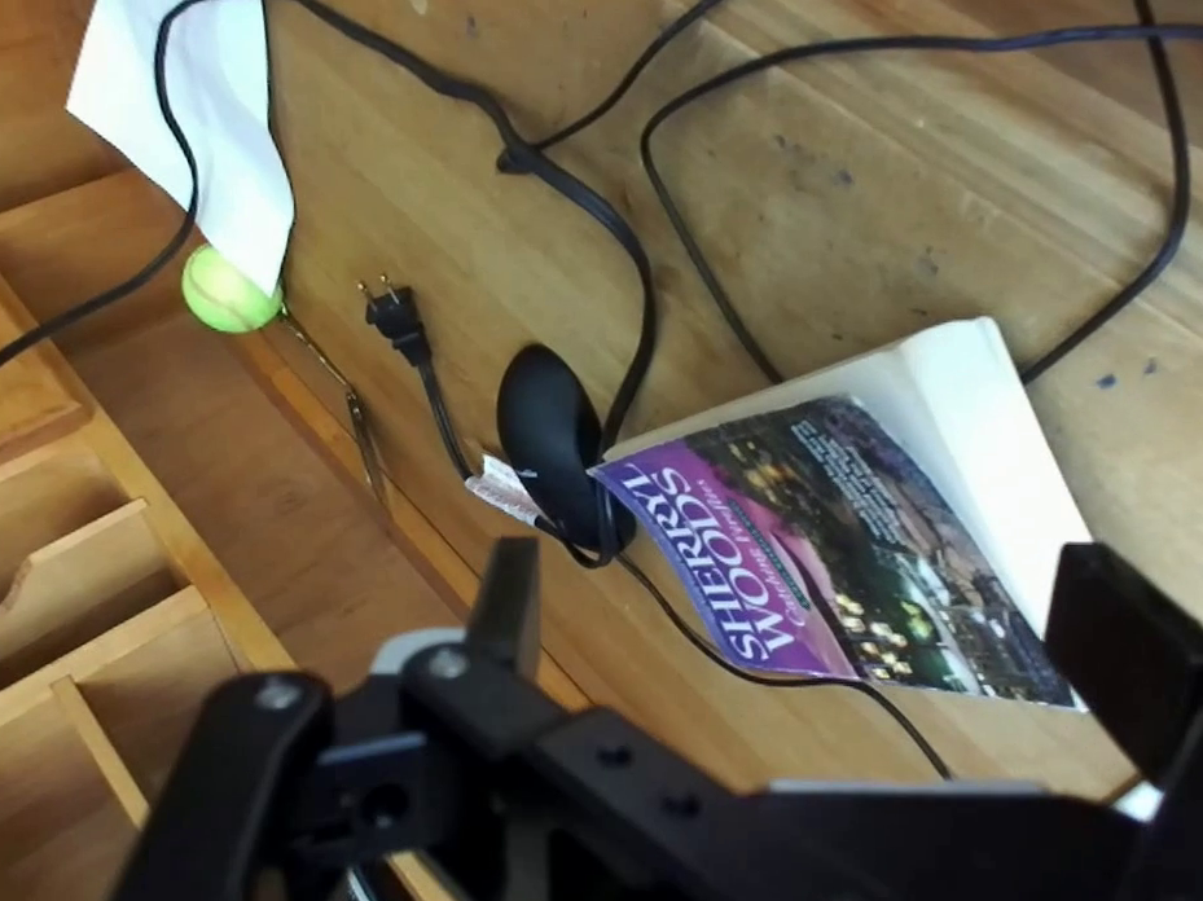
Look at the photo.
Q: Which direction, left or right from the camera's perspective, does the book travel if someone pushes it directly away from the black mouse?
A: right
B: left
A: A
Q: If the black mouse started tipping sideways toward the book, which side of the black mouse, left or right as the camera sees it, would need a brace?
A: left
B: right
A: B
